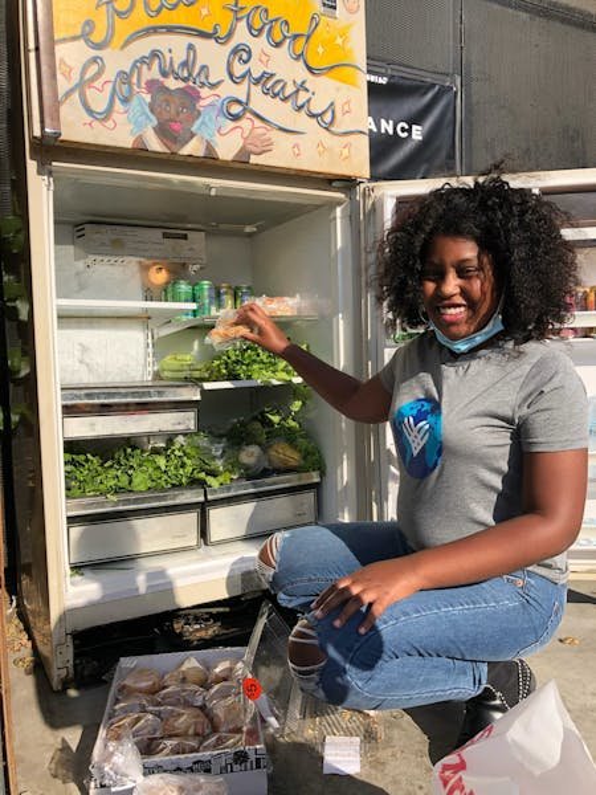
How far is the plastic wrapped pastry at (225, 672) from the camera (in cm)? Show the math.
Edges: (209, 675), (243, 667)
Physical size ≈ 12.0 cm
Size in pixels = √((243 - 209)² + (675 - 667)²) = 35 px
Focal length ≈ 640 px
Distance = focal length · physical size / size in pixels = 640 · 12.0 / 35 = 219.4 cm
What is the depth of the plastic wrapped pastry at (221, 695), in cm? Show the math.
Edges: (205, 701), (239, 687)
Physical size ≈ 11.8 cm
Size in pixels = √((239 - 205)² + (701 - 687)²) = 37 px
Distance = focal length · physical size / size in pixels = 640 · 11.8 / 37 = 204.1 cm
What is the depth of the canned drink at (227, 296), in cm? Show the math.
Edges: (226, 283), (226, 310)
Physical size ≈ 13.6 cm
Size in pixels = 310 - 283 = 27 px
Distance = focal length · physical size / size in pixels = 640 · 13.6 / 27 = 322.4 cm
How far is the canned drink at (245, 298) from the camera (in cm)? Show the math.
Edges: (239, 285), (239, 307)
Physical size ≈ 11.5 cm
Size in pixels = 307 - 285 = 22 px
Distance = focal length · physical size / size in pixels = 640 · 11.5 / 22 = 334.5 cm
